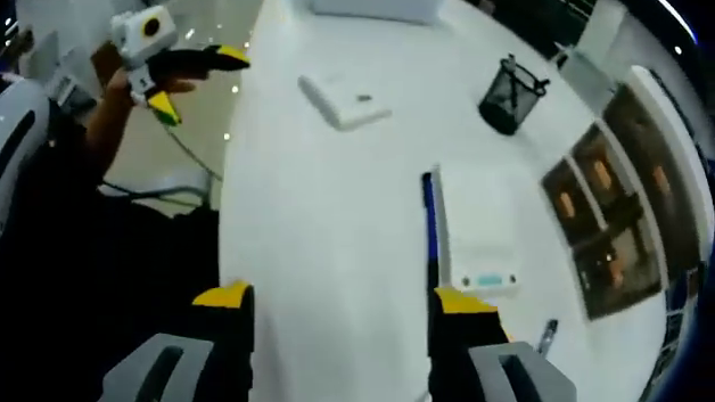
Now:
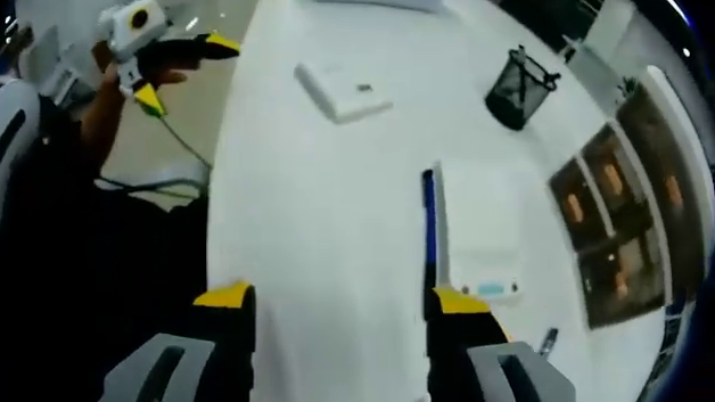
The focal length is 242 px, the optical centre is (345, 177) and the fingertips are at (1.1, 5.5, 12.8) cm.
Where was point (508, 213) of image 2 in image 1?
[502, 211]
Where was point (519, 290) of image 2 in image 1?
[517, 282]
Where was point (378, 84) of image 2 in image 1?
[377, 94]
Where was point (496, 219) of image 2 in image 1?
[492, 216]
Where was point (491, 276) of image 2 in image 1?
[489, 268]
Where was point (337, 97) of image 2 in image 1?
[340, 106]
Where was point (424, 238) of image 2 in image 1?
[426, 236]
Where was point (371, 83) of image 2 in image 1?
[371, 94]
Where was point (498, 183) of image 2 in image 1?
[493, 185]
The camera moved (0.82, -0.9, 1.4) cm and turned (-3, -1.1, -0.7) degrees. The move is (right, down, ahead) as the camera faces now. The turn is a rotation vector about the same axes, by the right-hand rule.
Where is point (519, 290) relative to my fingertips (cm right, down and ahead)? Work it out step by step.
In image 1: (517, 282)
Lens distortion: too large to triangulate
Depth ≈ 16.0 cm
Right of the camera ≈ 16.0 cm
Down from the camera ≈ 10.3 cm
From the fingertips = (right, down, depth) − fingertips = (16.0, 10.3, 16.0) − (1.1, 5.5, 12.8) = (14.9, 4.8, 3.2) cm
Between the fingers? no
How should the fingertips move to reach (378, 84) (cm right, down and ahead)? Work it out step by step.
In image 1: (377, 94)
Lens distortion: small
Corrected for the turn = (377, 94) rotated by (3, 1.1, 0.7) degrees = (384, 80)
Shift in x = 384 − 378 = 6 px, too small to triangulate
Depth ≈ 28.7 cm
Right of the camera ≈ 4.2 cm
Down from the camera ≈ -11.7 cm
From the fingertips = (right, down, depth) − fingertips = (4.2, -11.7, 28.7) − (1.1, 5.5, 12.8) = (3.1, -17.2, 15.9) cm
Between the fingers? no
